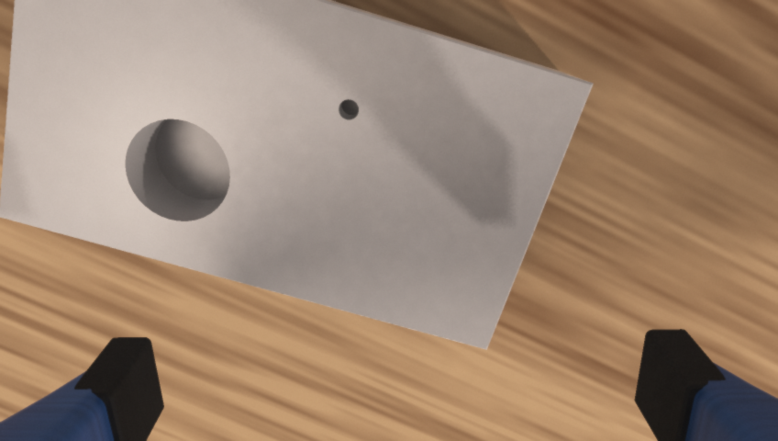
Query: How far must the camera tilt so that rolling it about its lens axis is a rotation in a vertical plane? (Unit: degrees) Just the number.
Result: 71
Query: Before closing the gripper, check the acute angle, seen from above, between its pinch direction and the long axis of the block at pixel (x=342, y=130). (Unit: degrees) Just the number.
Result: 17
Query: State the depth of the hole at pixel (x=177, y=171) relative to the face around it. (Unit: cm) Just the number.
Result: 1.9
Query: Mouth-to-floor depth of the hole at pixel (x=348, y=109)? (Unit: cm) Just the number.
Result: 0.7
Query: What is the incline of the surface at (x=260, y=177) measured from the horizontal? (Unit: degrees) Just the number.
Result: 0
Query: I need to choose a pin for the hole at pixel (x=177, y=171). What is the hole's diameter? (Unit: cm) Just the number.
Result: 2.6
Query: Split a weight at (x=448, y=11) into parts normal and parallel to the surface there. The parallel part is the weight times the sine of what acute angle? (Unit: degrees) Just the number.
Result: 0
